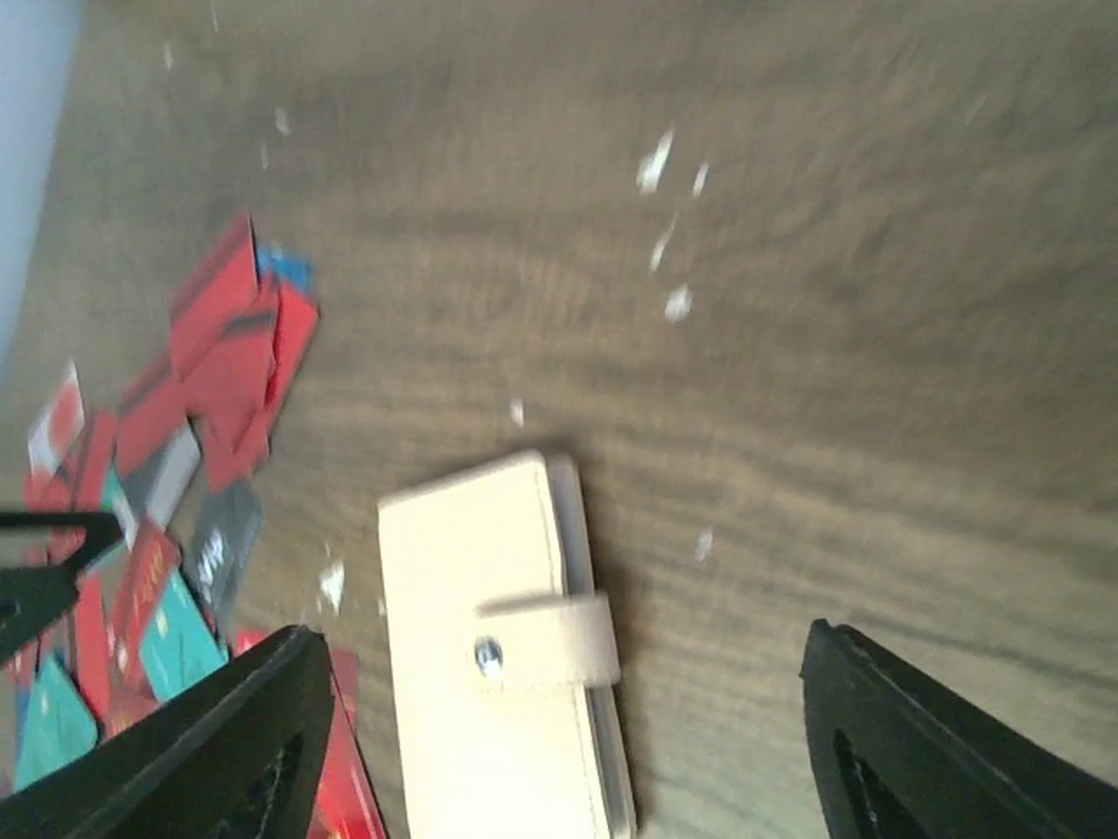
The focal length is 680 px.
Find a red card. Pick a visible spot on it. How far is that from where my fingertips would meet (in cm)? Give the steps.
Where the fingertips would meet: at (566, 665), depth ≈ 9.5 cm
Red card: at (152, 558), depth ≈ 36.0 cm
Forward = object depth − fingertip depth = 36.0 − 9.5 = 26.5 cm
Right of the fingertips ≈ -21.6 cm
Down from the fingertips ≈ 4.0 cm
Straight-line distance = √(forward² + right² + down²) = √(26.5² + (-21.6)² + 4.0²) = 34.4 cm
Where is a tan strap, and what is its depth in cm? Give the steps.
Location: (552, 642)
Opposite edges: (541, 600), (547, 686)
Size in pixels = √((547 − 541)² + (686 − 600)²) = 86 px
Physical size ≈ 2.2 cm
Distance = focal length × physical size ÷ size in pixels = 680 × 2.2 ÷ 86 = 17.4 cm
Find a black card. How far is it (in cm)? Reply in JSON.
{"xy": [231, 516], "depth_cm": 32.1}
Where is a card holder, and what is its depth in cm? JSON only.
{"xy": [507, 672], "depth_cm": 18.4}
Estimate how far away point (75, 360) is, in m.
0.478
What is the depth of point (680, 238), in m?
0.196
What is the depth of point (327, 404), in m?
0.288
